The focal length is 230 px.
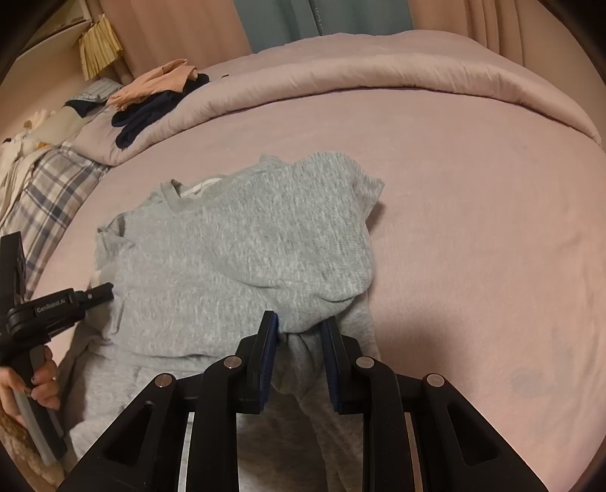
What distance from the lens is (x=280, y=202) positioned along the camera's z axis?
5.41 inches

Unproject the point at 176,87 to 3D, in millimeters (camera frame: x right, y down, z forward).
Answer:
(-337, -464, 431)

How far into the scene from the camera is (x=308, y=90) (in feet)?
1.197

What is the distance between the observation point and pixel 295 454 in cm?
9.2

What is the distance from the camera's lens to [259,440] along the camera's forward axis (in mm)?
100

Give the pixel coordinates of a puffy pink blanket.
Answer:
[378, 72]

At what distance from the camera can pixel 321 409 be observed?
9.9 cm

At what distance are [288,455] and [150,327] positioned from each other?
5.40 inches

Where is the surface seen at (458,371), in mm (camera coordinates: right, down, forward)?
(85, 60, 97)

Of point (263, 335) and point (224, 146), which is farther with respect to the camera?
point (224, 146)

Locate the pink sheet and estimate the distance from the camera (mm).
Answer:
[473,235], 140 mm

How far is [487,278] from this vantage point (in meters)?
0.119

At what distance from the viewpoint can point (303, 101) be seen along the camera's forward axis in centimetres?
36.6

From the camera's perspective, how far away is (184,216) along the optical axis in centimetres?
20.5

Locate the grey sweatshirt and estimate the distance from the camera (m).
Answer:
(242,242), 0.146 m

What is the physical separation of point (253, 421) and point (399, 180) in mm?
215

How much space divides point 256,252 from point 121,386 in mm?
166

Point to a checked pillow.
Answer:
(49, 189)

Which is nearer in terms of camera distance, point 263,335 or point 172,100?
point 263,335

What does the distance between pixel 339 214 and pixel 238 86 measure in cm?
47.0

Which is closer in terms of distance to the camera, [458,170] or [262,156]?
[458,170]
